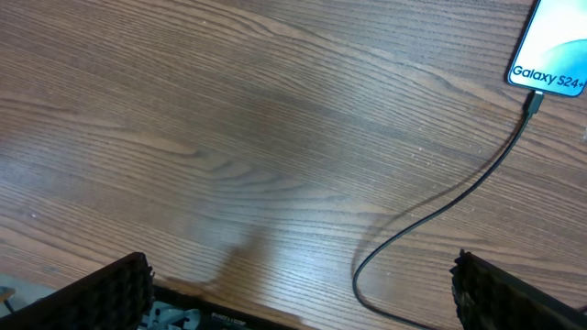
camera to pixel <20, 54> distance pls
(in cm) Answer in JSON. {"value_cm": 34.0}
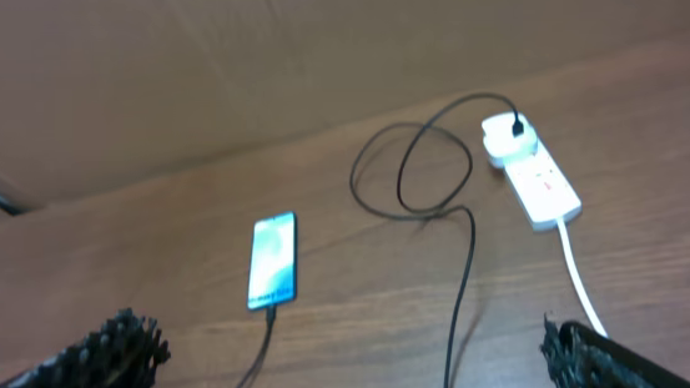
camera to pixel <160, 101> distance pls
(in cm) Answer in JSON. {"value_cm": 76.4}
